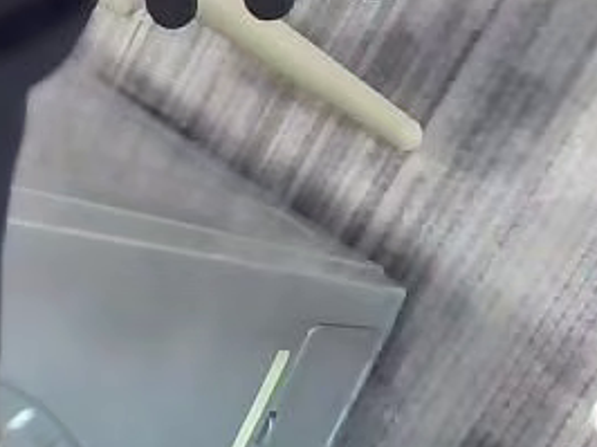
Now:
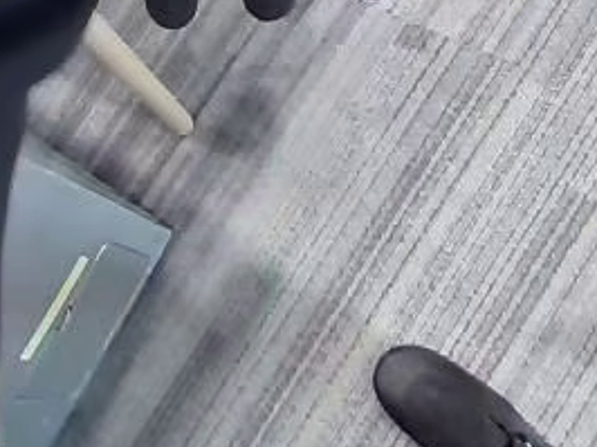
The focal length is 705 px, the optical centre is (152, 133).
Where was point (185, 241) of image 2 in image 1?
[426, 301]
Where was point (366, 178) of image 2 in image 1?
out of view
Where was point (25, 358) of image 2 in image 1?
out of view
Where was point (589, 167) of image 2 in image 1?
out of view
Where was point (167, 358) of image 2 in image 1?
out of view
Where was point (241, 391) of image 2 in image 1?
out of view
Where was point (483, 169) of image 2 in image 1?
out of view
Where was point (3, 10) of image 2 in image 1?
on the gripper
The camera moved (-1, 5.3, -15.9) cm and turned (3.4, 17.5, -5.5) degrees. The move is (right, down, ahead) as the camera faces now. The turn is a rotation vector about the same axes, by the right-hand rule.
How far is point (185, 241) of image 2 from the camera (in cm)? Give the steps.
Same point in image 1: (426, 301)
Lens distortion: small
With the camera's turn undone = (426, 301) rotated by (-3.4, -17.5, 5.5) degrees = (183, 348)
Disparity in y = 348 - 241 = 107 px
Pixels from centre = 348 - 133 = 215 px
Depth = (focal length * move down - pixels from centre * move ahead) / disparity = (705 * 5.3 - 215 * (-15.9)) / 107 = (3736.5 - (-3418.5)) / 107 = 7155 / 107 = 66.9 cm
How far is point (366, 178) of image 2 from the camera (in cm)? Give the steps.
Same point in image 1: out of view, so can't triangulate
Depth by eye ~ 63.8 cm
